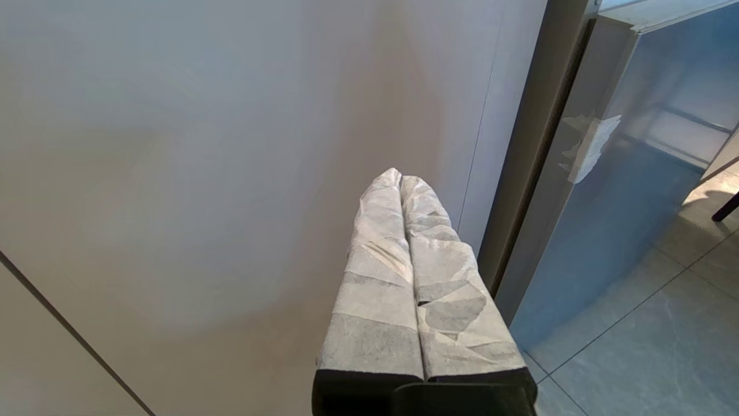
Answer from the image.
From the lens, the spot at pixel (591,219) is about 64.0 centimeters away.
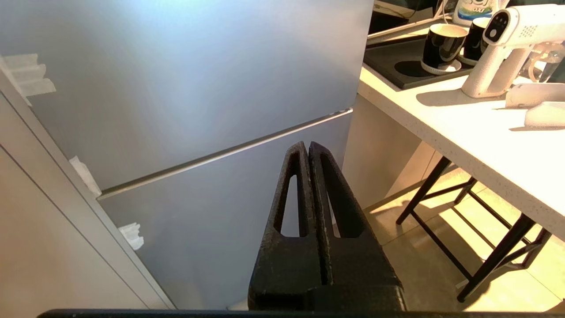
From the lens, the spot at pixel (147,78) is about 44.6 centimeters away.
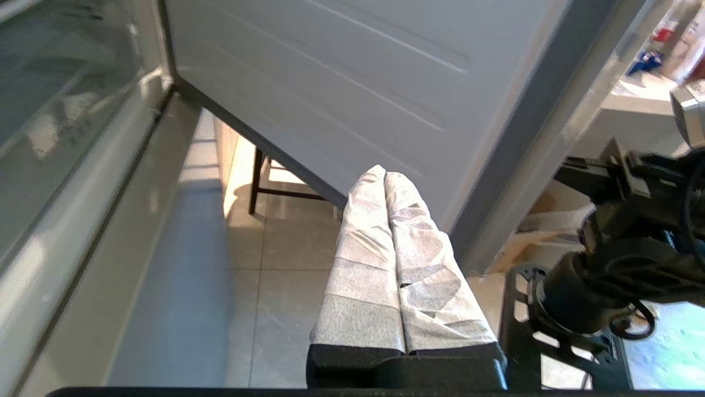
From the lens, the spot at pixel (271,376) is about 109.3 centimeters away.
